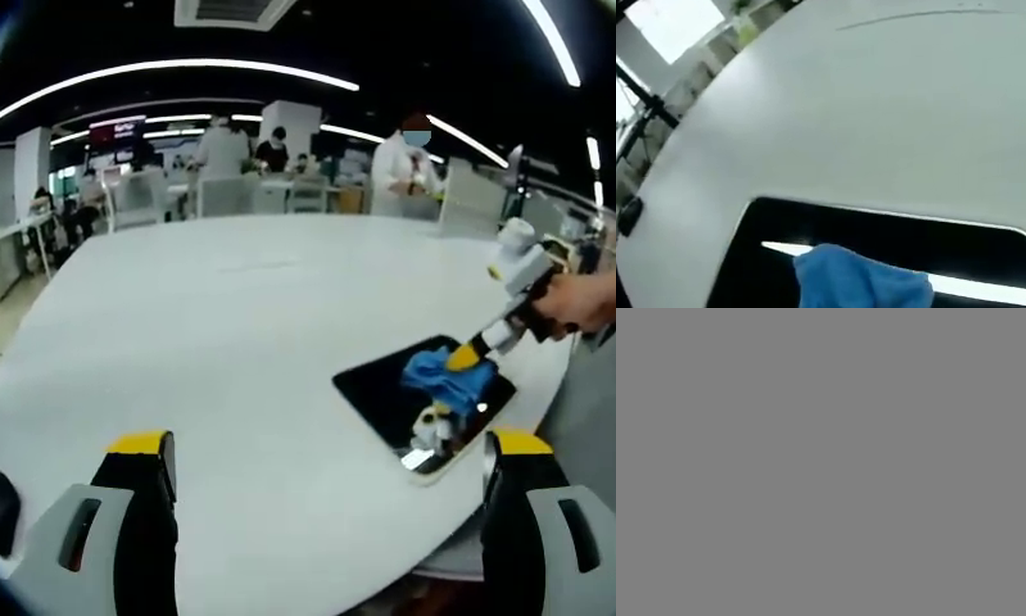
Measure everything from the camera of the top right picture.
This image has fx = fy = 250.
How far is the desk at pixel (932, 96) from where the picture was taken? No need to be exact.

Around 0.21 m.

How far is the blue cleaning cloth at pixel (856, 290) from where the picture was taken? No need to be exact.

Around 0.10 m.

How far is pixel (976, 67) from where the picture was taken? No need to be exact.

Around 0.21 m.

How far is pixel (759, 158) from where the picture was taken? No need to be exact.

Around 0.28 m.

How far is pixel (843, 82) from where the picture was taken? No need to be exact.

Around 0.30 m.

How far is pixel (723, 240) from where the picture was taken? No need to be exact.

Around 0.22 m.

